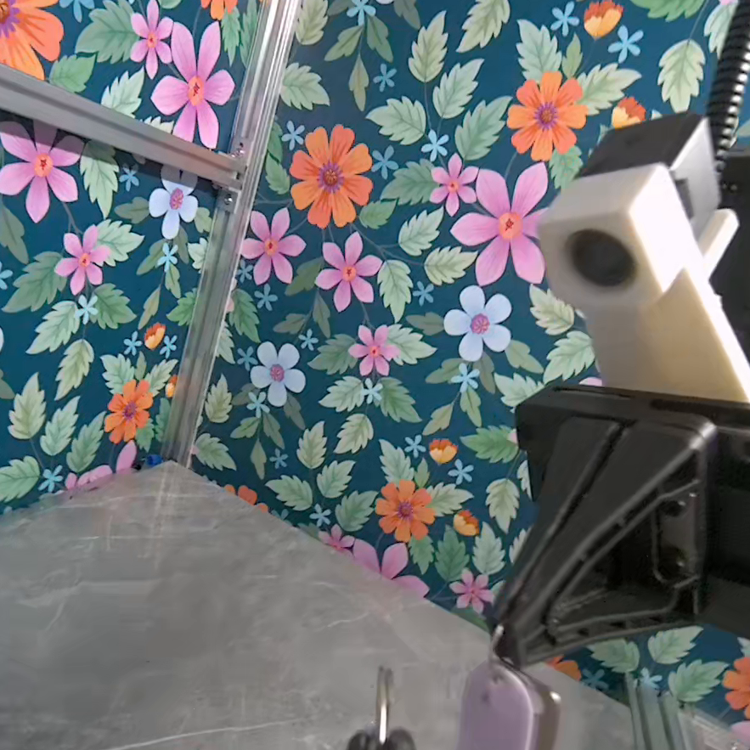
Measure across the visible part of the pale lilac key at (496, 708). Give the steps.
Physical size: about 2.2 cm
Edge pixels: (462, 705), (539, 712)
Apparent size = sqrt((539 - 462)^2 + (712 - 705)^2) = 77 px
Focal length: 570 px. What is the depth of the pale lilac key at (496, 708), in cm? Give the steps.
Distance = focal length * physical size / apparent size = 570 * 2.2 / 77 = 16.3 cm
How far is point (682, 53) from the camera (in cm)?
61.6
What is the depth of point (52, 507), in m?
0.656
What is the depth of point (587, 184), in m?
0.160
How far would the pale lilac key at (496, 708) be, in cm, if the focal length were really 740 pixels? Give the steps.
Distance = focal length * physical size / apparent size = 740 * 2.2 / 77 = 21.1 cm
